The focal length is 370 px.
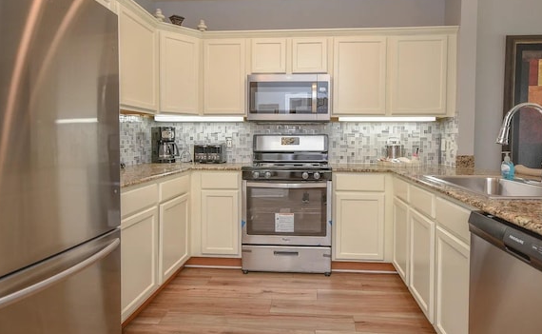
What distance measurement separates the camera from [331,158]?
146 inches

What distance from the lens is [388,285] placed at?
9.38ft

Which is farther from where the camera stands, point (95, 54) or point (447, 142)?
point (447, 142)

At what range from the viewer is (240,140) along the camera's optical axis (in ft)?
12.4

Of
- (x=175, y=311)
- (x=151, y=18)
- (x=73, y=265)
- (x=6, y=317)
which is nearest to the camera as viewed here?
(x=6, y=317)

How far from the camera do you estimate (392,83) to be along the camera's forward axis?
331 cm

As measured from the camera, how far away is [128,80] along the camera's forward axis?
8.81 feet

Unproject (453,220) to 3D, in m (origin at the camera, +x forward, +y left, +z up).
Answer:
(1.74, -0.86, -0.25)

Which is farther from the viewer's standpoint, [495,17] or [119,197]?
[495,17]

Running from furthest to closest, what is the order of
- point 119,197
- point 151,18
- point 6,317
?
point 151,18, point 119,197, point 6,317

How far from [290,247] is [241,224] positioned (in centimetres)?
46

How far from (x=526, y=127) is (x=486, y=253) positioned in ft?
7.73

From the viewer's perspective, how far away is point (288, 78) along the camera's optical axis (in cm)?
333

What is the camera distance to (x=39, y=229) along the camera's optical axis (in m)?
1.19

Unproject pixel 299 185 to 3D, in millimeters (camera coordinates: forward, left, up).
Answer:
(3108, -234, -150)

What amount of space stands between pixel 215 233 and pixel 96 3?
85.1 inches

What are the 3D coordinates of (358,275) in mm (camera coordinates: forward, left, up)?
(3110, -735, -904)

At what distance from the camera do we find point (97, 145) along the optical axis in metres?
1.50

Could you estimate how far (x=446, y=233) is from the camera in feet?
6.03

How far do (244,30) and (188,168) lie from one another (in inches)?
54.5

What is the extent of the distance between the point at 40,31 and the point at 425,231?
81.8 inches

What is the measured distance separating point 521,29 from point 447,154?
48.7 inches
